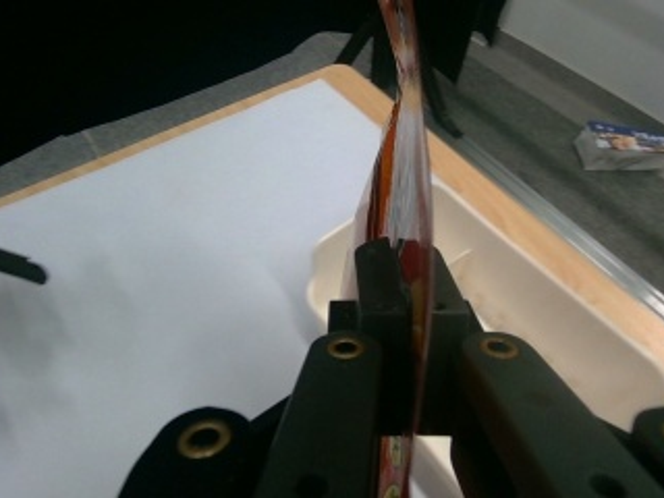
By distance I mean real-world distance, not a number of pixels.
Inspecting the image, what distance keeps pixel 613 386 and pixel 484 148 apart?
1264 mm

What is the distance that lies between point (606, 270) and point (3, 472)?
4.255 feet

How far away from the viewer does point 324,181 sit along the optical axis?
0.50 meters

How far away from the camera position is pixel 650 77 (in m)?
1.38

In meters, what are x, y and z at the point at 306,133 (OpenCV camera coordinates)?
(-0.030, -0.138, 0.541)

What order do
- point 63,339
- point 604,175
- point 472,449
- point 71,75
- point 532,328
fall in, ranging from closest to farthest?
point 472,449
point 532,328
point 63,339
point 71,75
point 604,175

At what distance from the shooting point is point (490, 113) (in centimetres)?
154.5

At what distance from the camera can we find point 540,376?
0.06 m

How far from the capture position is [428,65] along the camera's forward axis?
4.713ft

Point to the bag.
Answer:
(403,156)

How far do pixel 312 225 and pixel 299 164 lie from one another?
3.41 inches

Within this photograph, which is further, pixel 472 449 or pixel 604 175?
pixel 604 175

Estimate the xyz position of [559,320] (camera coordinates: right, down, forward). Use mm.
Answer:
(166, 52, 320)

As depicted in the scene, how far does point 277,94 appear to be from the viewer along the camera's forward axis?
0.61 m

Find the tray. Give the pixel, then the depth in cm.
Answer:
(538, 312), 33.4 cm

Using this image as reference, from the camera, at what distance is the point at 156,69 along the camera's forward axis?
1218 mm

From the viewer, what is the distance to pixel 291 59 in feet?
5.52

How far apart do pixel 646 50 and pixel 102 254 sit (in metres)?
1.62

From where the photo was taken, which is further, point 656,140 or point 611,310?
point 656,140
